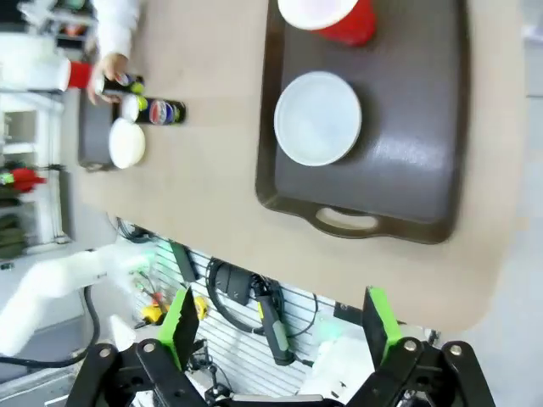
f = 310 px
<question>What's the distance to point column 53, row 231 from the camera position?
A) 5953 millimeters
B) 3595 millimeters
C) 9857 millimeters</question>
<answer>B</answer>
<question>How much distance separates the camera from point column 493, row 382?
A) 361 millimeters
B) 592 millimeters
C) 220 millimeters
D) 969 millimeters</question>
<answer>D</answer>
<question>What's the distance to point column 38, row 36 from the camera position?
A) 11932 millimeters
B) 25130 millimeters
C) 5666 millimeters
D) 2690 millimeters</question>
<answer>D</answer>
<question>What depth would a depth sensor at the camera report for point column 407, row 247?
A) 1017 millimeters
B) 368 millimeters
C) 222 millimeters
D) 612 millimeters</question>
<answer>B</answer>
